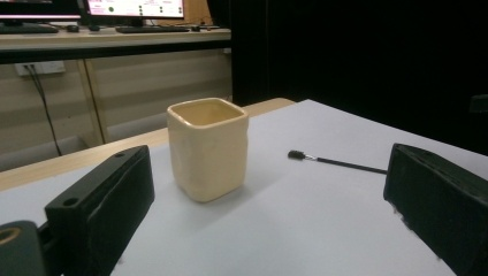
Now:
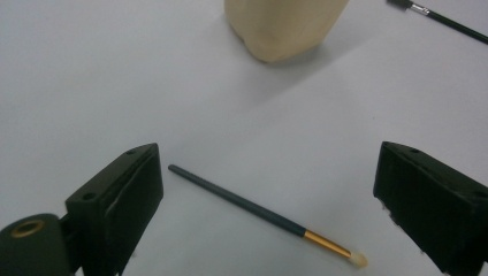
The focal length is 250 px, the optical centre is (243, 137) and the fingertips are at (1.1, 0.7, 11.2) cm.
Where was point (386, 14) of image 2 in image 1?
[289, 164]
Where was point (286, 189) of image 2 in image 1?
out of view
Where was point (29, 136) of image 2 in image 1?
out of view
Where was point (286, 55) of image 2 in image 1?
[216, 195]
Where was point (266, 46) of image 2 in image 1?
[198, 188]
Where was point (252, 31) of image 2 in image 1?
[187, 181]
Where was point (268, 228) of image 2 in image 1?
out of view
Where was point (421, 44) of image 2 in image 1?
[317, 176]
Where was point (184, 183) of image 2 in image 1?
out of view
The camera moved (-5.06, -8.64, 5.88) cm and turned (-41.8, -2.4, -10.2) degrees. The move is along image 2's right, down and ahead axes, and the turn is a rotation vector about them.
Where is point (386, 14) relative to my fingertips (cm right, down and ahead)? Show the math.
Match in image 1: (289, 164)
Lens distortion: small
Corrected for the turn = (289, 164) rotated by (41.8, 2.4, 10.2) degrees = (324, -30)
Parallax in x = 324 − 386 = -62 px
Pixels from centre = 324 − 243 = 81 px
Depth = (focal length × move right − pixels from centre × move ahead) / parallax = (250 × (-5.06) − 81 × 5.88) / (-62) = (-1265 − 476.28) / (-62) = -1741.28 / (-62) = 28.1 cm
Right of the camera ≈ 16.3 cm
Down from the camera ≈ -14.1 cm
Offset = (right, down, depth) − fingertips = (16.3, -14.1, 28.1) − (1.1, 0.7, 11.2) = (15.2, -14.8, 16.9) cm
If I closed now, would that point be between the fingertips? no
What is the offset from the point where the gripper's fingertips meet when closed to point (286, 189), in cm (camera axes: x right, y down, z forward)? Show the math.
Match in image 1: out of view, so can't triangulate
Depth by eye ≈ 19.3 cm
Right of the camera = (x − centre x) × depth / focal length = (286 − 243) × 19.3 / 250 = 3.3 cm
Down from the camera = (y − centre y) × depth / focal length = (189 − 137) × 19.3 / 250 = 4.0 cm
Offset = (right, down, depth) − fingertips = (3.3, 4.0, 19.3) − (1.1, 0.7, 11.2) = (2.2, 3.3, 8.1) cm
If I closed now, would that point be between the fingertips? no
